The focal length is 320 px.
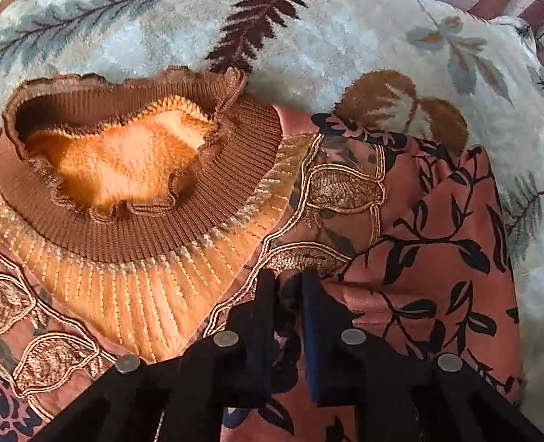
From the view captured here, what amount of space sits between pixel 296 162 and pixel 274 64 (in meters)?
0.078

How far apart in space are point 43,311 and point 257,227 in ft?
0.363

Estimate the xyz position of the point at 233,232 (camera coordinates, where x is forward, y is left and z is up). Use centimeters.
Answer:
(13.9, 1.7, -0.5)

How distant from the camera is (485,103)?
22.8cm

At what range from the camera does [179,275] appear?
13.2 cm

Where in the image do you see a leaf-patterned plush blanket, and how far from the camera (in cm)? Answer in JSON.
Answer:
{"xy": [335, 38], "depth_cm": 20.5}

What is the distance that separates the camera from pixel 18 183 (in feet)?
0.392

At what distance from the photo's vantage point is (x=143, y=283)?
0.129 m

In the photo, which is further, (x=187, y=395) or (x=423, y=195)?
(x=423, y=195)

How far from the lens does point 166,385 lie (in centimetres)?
6.8

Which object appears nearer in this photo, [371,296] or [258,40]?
[371,296]

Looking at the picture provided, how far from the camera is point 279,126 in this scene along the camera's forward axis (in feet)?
0.505

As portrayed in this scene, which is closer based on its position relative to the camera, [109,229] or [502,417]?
[502,417]

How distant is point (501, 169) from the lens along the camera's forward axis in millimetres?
207

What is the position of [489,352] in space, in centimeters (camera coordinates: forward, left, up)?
(13.0, -11.5, -7.4)

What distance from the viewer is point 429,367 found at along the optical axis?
0.068 meters

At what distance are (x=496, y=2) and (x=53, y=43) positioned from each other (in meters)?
0.551

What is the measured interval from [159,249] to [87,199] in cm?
4.3
